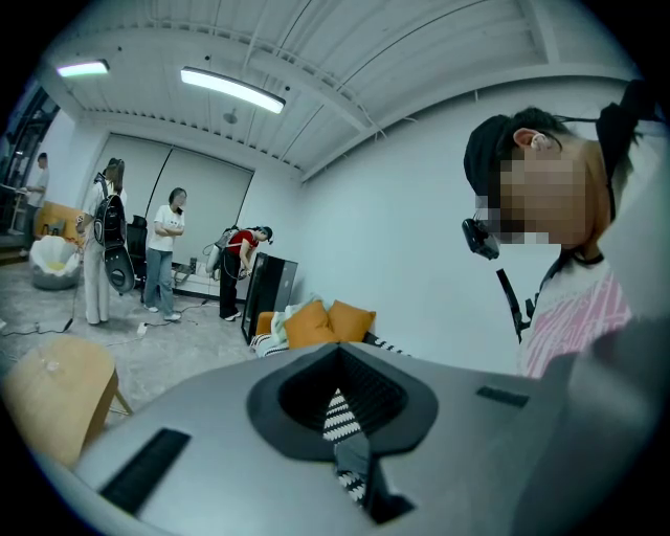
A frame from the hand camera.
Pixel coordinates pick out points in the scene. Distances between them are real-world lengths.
Work out how far point column 243, row 148 is from point column 220, row 205. Roughly is fine.
Around 1.0 m, point to point.
Distance of point column 418, row 326 relative to point column 422, row 310? Roughly is fine.
Straight line: 0.1 m.
Who is nearer to the camera, point column 369, row 150 or point column 422, row 310?
That's point column 422, row 310.
camera to point column 220, row 205 distance pls
Roughly is fine.
2.2 m or so.
Distance between point column 410, row 126 and point column 382, row 226 please
Roughly is fine.
1.1 m or so.
Point column 410, row 126 closer than 2.6 m to the lens?
yes
I'm checking: point column 418, row 326 further than 0.43 m from the camera?
yes
